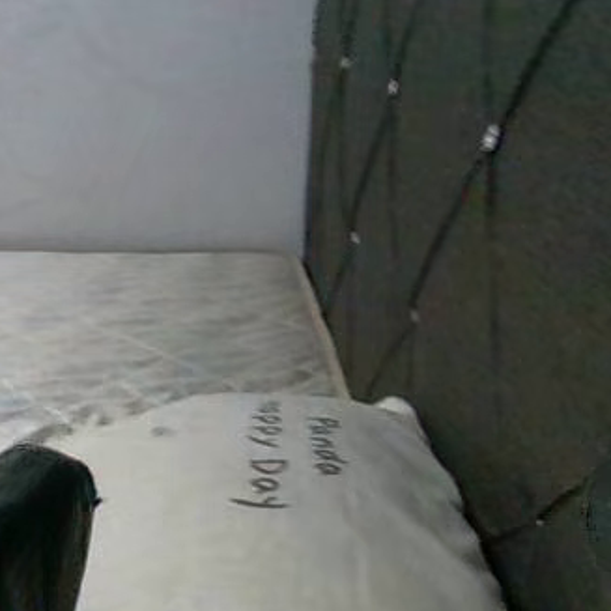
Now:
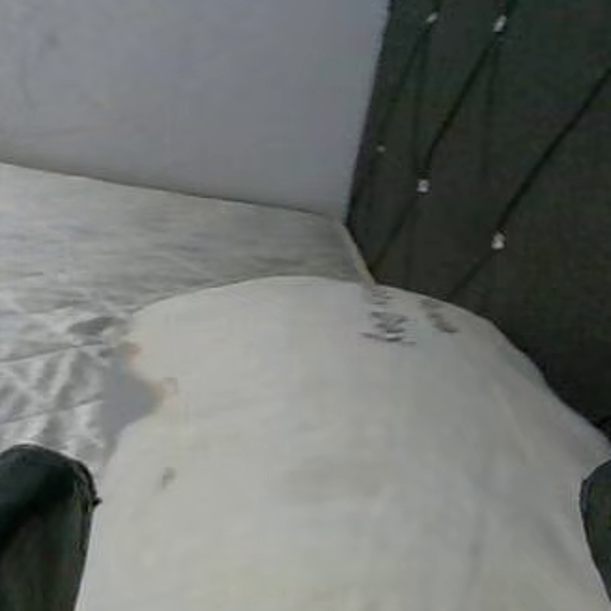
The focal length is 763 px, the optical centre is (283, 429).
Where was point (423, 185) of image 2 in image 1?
[355, 237]
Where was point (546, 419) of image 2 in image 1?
[412, 587]
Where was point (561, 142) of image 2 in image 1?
[446, 232]
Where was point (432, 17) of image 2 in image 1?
[344, 62]
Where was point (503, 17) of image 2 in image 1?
[394, 82]
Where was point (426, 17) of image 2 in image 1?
[340, 61]
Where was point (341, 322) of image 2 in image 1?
[217, 482]
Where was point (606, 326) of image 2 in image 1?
[494, 442]
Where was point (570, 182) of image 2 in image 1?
[457, 277]
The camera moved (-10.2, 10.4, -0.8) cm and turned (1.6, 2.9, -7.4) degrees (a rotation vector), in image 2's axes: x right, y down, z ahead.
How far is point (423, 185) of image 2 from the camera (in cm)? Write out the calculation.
In image 1: (355, 237)
Lens distortion: small
With the camera's turn undone = (355, 237) rotated by (-1.6, -2.9, 7.4) degrees = (338, 268)
Parallax in x = 338 - 423 = -85 px
Pixels from centre = 338 - 283 = 55 px
Depth = (focal length * move right - pixels from centre * move ahead) / parallax = (763 * (-10.2) - 55 * (-0.8)) / (-85) = (-7782.6 - (-44)) / (-85) = -7738.6 / (-85) = 91.0 cm
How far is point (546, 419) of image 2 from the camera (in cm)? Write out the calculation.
In image 1: (412, 587)
Lens distortion: small
With the camera's turn undone = (412, 587) rotated by (-1.6, -2.9, 7.4) degrees = (351, 621)
Parallax in y = 621 - 419 = 202 px
Pixels from centre = 621 - 429 = 192 px
Depth = (focal length * move down - pixels from centre * move ahead) / parallax = (763 * 10.4 - 192 * (-0.8)) / 202 = (7935.2 - (-153.6)) / 202 = 8088.8 / 202 = 40.0 cm
